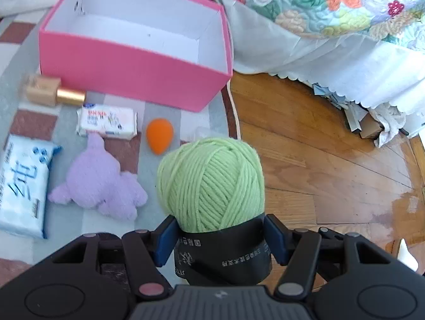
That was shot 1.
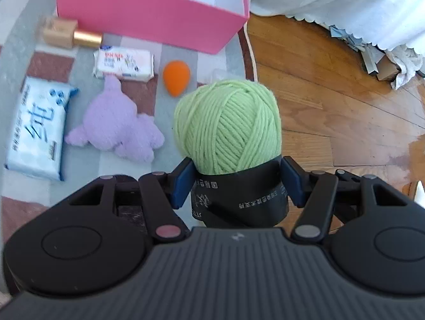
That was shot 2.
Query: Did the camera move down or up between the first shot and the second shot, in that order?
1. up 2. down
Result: 2
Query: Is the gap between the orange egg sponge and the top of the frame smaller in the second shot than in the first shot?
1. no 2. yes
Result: 2
